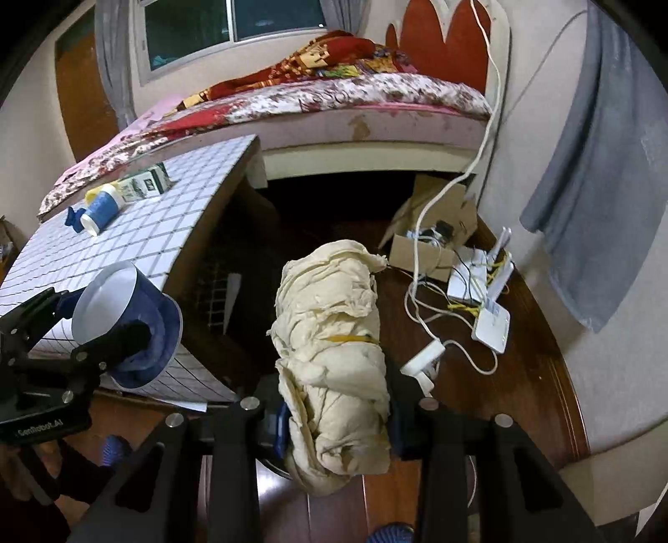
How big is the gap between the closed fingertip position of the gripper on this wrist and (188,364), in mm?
234

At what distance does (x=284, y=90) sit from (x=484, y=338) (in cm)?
90.3

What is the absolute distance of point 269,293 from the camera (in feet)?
2.184

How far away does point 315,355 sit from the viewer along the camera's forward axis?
0.093 meters

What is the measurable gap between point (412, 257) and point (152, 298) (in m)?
0.715

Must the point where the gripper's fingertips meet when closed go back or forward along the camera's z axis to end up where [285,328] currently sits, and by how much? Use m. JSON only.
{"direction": "back", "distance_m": 0.021}

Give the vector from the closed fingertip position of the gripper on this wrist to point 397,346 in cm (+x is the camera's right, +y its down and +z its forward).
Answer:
(15.8, 11.4, 51.2)

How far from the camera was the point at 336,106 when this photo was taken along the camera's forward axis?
1.851ft

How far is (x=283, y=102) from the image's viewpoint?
548 mm

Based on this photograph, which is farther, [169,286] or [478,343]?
[478,343]

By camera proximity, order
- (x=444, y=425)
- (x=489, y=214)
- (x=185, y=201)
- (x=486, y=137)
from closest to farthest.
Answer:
1. (x=444, y=425)
2. (x=185, y=201)
3. (x=486, y=137)
4. (x=489, y=214)

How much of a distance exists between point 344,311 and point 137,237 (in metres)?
0.341

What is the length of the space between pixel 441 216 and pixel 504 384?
613mm

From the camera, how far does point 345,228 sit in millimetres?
961

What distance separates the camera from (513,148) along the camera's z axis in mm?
577

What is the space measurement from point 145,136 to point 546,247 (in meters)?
1.124

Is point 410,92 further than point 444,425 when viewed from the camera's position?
Yes

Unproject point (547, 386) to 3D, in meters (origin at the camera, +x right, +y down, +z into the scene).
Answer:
(0.596, 0.276, 0.501)

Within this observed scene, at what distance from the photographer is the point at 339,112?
0.572 meters

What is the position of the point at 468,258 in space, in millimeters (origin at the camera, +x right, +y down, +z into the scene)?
(445, -100, 780)

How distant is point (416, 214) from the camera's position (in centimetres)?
88.2

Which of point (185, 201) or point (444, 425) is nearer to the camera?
point (444, 425)

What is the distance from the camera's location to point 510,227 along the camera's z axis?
2.276ft

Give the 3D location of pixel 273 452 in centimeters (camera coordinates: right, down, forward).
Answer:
(-1.9, 5.1, 6.6)

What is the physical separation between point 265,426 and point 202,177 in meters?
0.441

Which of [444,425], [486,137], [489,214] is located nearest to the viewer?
[444,425]

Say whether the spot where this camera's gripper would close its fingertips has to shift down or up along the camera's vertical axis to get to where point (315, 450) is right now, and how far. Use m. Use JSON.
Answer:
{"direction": "down", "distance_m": 0.019}
